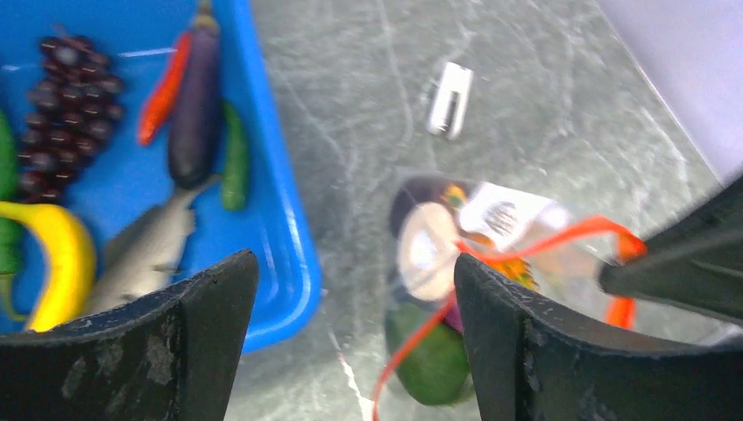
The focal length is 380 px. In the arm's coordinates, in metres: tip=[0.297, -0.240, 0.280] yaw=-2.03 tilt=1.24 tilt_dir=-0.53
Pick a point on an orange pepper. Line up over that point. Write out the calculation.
Orange pepper: at (159, 105)
Going straight down, the gripper lands at: (318, 314)
Gap right in the picture ≈ -0.185 m
Gap up in the picture ≈ 0.212 m
Picture right, in the arm's axes = (cos(yaw), sin(yaw)) = (cos(-2.03), sin(-2.03)) = (-0.443, -0.896)
Picture up, in the arm's axes = (-sin(yaw), cos(yaw)) = (0.896, -0.443)
Move = gap right × picture right + gap up × picture up = -0.185 × (-0.443, -0.896) + 0.212 × (0.896, -0.443) = (0.272, 0.072) m
Goal = tip + move = (0.297, -0.240) + (0.272, 0.072) = (0.569, -0.168) m
Distance to move = √(0.272² + 0.072²) = 0.281 m
Already lined up (within 0.02 m)? 0.281 ≥ 0.02, so no
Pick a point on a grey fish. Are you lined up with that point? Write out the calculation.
Grey fish: at (143, 253)
Going straight down, the gripper lands at: (318, 314)
Gap right in the picture ≈ -0.168 m
Gap up in the picture ≈ 0.047 m
Picture right, in the arm's axes = (cos(yaw), sin(yaw)) = (cos(-2.03), sin(-2.03)) = (-0.443, -0.896)
Picture up, in the arm's axes = (-sin(yaw), cos(yaw)) = (0.896, -0.443)
Move = gap right × picture right + gap up × picture up = -0.168 × (-0.443, -0.896) + 0.047 × (0.896, -0.443) = (0.117, 0.130) m
Goal = tip + move = (0.297, -0.240) + (0.117, 0.130) = (0.414, -0.110) m
Distance to move = √(0.117² + 0.130²) = 0.175 m
Lined up (within 0.02 m)? 0.175 ≥ 0.02, so no
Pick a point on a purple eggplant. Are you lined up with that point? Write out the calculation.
Purple eggplant: at (197, 110)
Going straight down, the gripper lands at: (318, 314)
Gap right in the picture ≈ -0.136 m
Gap up in the picture ≈ 0.194 m
Picture right, in the arm's axes = (cos(yaw), sin(yaw)) = (cos(-2.03), sin(-2.03)) = (-0.443, -0.896)
Picture up, in the arm's axes = (-sin(yaw), cos(yaw)) = (0.896, -0.443)
Move = gap right × picture right + gap up × picture up = -0.136 × (-0.443, -0.896) + 0.194 × (0.896, -0.443) = (0.234, 0.036) m
Goal = tip + move = (0.297, -0.240) + (0.234, 0.036) = (0.531, -0.204) m
Distance to move = √(0.234² + 0.036²) = 0.237 m
Lined up (within 0.02 m)? 0.237 ≥ 0.02, so no
